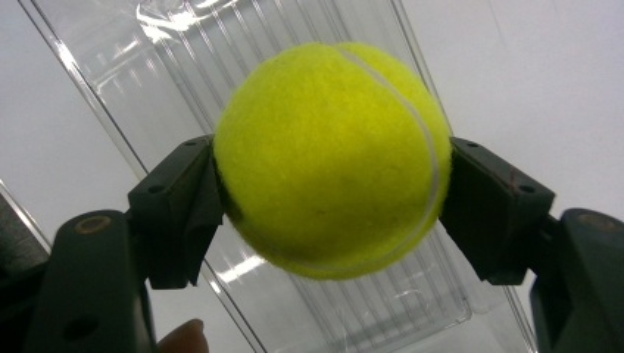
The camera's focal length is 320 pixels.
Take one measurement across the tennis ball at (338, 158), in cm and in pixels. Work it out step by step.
Real size ≈ 6.6 cm
Endpoints: (227, 190), (447, 127)
Size in pixels = √((447 - 227)² + (190 - 127)²) = 229 px
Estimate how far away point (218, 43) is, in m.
0.162
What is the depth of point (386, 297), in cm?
19.9
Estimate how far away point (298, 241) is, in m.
0.087
